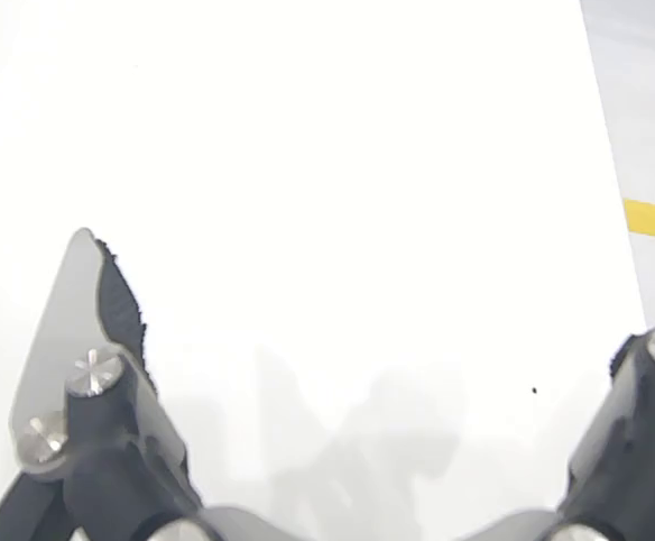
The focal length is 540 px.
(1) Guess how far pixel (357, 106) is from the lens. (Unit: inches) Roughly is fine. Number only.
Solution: 11
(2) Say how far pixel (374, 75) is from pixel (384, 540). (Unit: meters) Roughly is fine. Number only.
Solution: 0.23
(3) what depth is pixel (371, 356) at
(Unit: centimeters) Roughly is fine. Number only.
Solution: 22
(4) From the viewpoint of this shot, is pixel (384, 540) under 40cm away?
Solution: Yes.
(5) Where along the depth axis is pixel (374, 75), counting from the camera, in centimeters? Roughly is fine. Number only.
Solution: 29
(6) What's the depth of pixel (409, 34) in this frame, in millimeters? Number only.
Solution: 312
